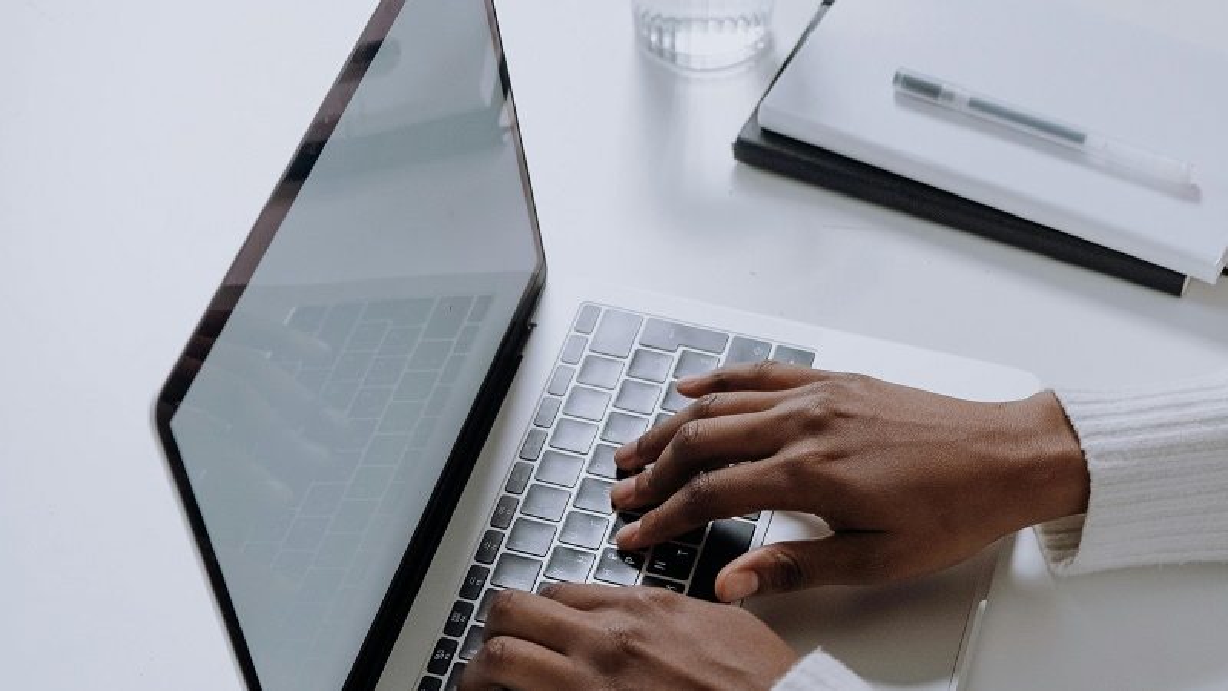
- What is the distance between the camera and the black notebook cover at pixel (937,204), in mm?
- Approximately 1067 mm
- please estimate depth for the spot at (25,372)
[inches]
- Approximately 43.0 in
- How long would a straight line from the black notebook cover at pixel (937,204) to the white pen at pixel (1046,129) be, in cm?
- Approximately 5.8 cm
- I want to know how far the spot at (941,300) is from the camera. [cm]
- Approximately 105.0 cm
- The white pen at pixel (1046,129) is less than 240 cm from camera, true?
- Yep
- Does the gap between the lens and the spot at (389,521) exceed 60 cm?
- Yep
